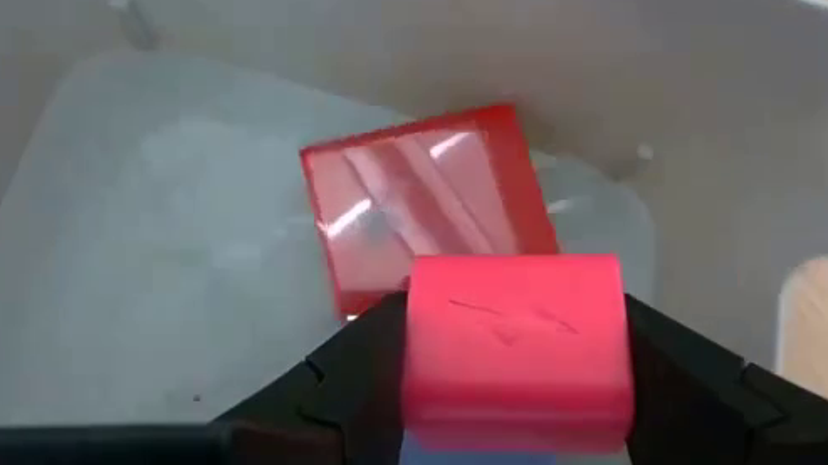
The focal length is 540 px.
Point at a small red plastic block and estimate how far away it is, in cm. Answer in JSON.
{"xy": [518, 355], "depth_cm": 8.8}
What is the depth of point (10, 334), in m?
0.13
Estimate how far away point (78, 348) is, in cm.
13.1
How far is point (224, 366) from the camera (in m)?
0.13
